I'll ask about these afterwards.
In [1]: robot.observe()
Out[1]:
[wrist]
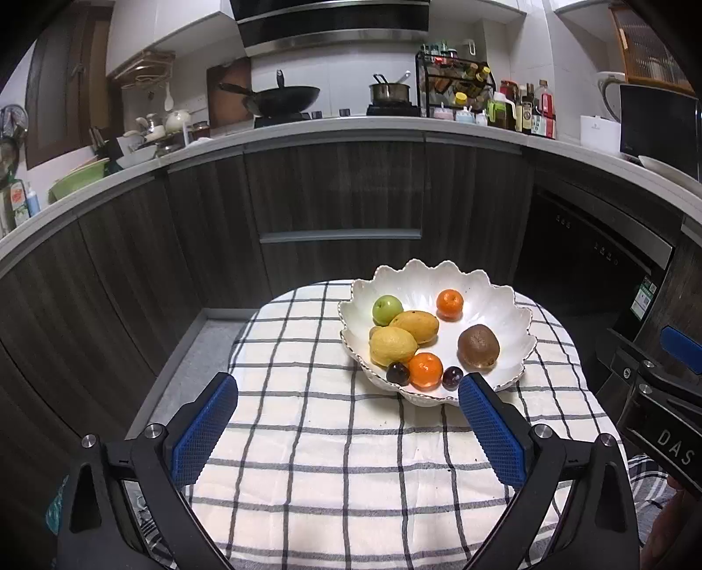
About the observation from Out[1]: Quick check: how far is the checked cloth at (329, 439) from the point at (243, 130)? 148.7 centimetres.
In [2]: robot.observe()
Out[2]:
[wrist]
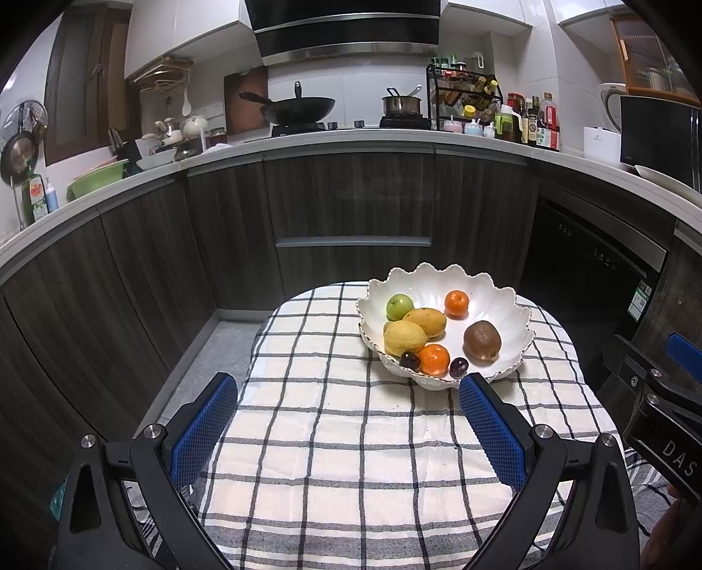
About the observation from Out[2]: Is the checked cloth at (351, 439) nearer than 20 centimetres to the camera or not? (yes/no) No.
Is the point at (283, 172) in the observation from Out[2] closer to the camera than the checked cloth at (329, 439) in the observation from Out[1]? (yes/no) No.
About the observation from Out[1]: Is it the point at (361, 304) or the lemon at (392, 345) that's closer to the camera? The lemon at (392, 345).
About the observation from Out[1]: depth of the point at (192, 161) 77.3 centimetres.
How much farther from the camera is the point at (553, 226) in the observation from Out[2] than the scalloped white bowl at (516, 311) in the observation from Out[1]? 31.1 centimetres.
